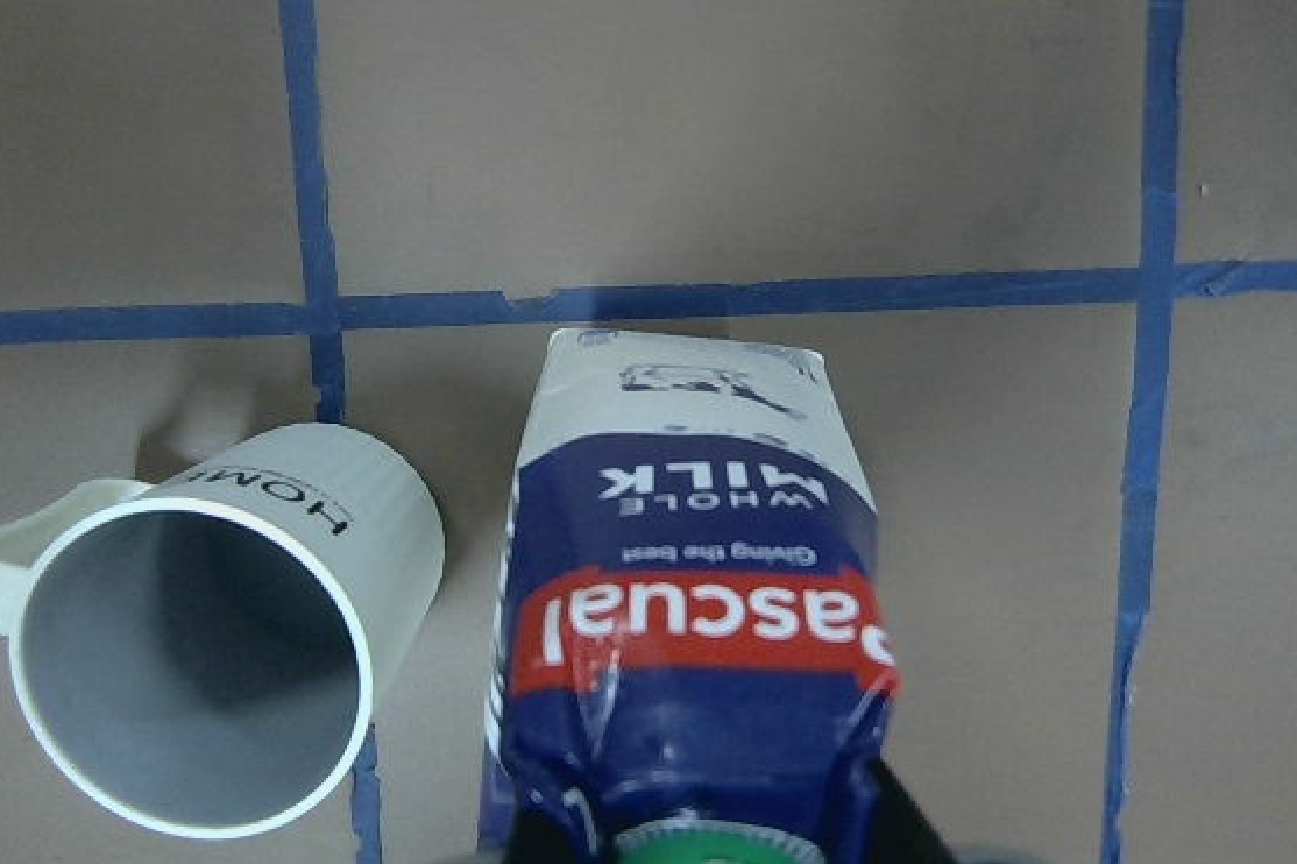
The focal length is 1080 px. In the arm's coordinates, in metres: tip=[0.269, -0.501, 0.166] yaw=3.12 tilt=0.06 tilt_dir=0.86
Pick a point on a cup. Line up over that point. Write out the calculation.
Cup: pixel (210, 625)
Going straight down, the gripper lands at: (686, 519)
Error right in the image ≈ -0.141 m
Error up in the image ≈ -0.026 m
Image right, in the arm's axes = (cos(yaw), sin(yaw)) = (cos(3.12), sin(3.12)) = (-1.000, 0.022)
Image up, in the arm's axes = (-sin(yaw), cos(yaw)) = (-0.022, -1.000)
Move = error right × image right + error up × image up = -0.141 × (-1.000, 0.022) + (-0.026) × (-0.022, -1.000) = (0.142, 0.023) m
Target = tip + move = (0.269, -0.501) + (0.142, 0.023) = (0.411, -0.478) m
Length of the move = √(0.142² + 0.023²) = 0.144 m
Already lined up (within 0.02 m)? 0.144 ≥ 0.02, so no
